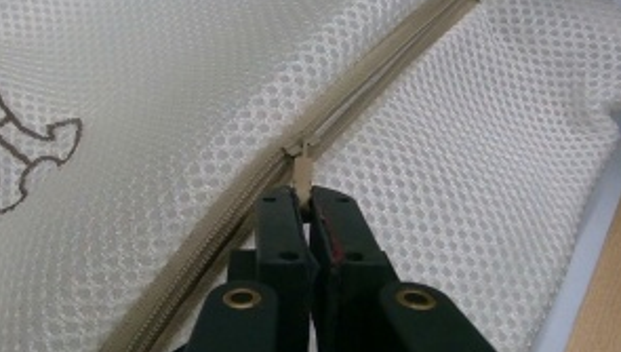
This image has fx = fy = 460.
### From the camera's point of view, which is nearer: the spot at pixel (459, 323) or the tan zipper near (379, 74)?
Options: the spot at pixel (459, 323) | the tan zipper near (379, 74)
the spot at pixel (459, 323)

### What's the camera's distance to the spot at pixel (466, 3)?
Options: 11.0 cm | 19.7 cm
19.7 cm

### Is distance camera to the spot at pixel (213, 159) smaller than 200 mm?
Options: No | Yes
Yes

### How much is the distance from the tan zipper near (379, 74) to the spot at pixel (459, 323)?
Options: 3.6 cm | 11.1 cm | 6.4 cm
11.1 cm

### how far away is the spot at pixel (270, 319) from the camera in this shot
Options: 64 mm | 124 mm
64 mm

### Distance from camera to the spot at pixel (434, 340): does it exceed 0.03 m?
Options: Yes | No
Yes

